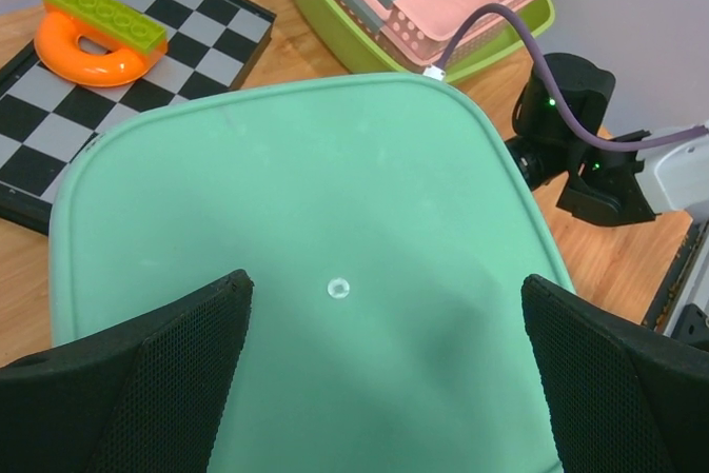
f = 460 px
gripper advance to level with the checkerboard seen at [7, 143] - 18.8 cm
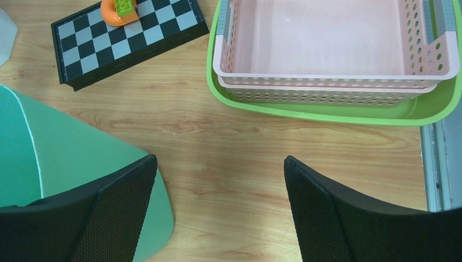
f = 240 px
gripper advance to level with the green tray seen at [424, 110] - 15.6 cm
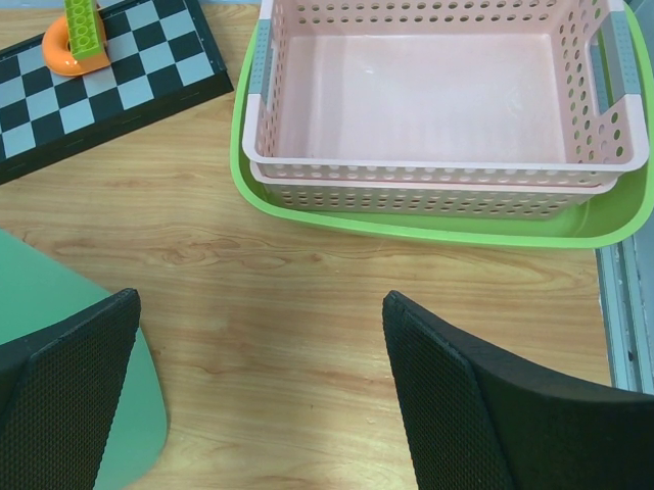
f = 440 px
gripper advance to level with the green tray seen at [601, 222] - 17.5 cm
